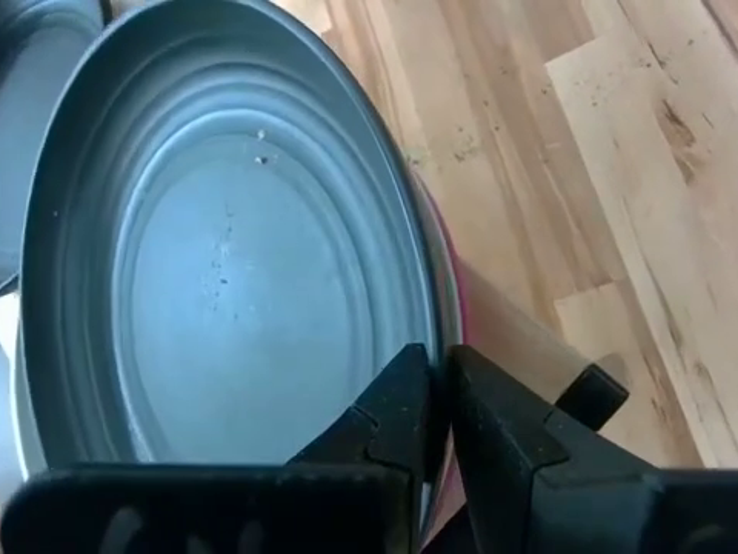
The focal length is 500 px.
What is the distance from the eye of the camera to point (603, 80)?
0.288m

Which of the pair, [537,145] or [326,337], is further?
[537,145]

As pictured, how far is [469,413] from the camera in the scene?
0.270 feet

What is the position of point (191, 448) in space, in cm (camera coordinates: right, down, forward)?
(-5.9, 5.8, 17.0)

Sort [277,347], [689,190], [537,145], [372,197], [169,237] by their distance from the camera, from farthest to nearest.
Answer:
[537,145]
[689,190]
[169,237]
[277,347]
[372,197]

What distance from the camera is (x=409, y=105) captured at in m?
0.350

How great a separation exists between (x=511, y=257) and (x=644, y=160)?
9.2cm

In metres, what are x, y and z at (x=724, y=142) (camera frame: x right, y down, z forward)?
(0.191, -0.072, 0.254)

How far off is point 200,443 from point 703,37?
32.1 cm

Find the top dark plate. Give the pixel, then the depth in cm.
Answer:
(225, 263), 16.2 cm

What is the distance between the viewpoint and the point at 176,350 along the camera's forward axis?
0.572 feet

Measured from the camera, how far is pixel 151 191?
0.592 feet

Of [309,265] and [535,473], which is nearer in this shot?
[535,473]

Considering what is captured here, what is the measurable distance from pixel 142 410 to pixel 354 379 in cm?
9.6

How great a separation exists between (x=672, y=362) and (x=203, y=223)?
0.794 ft

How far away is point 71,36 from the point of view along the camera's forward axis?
28.7 cm

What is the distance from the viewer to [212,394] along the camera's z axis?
0.541 feet

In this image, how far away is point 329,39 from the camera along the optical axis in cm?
39.1
